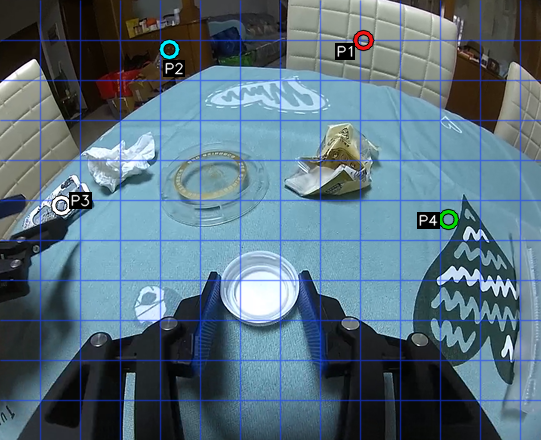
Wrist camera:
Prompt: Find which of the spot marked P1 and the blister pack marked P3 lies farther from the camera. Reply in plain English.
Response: The spot marked P1 sits farther back.

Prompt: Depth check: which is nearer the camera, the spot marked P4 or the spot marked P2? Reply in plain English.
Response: Looks like the spot marked P4.

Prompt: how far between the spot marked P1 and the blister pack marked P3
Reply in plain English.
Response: I get 59.7 cm.

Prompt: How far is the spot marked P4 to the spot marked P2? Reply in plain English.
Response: That's roughly 243.0 cm.

